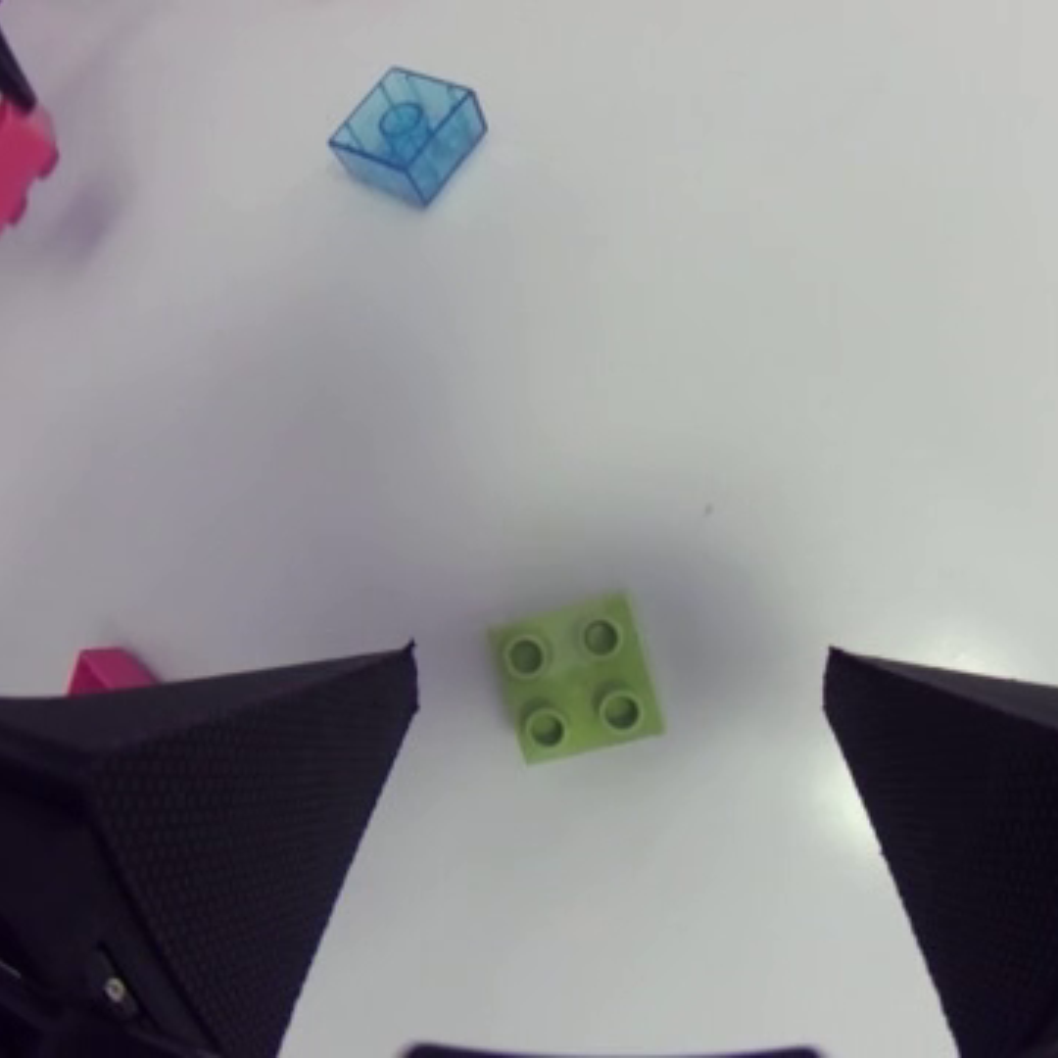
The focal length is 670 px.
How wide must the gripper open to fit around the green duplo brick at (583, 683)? Approximately 0.032 m.
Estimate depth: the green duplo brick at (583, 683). Approximately 0.138 m.
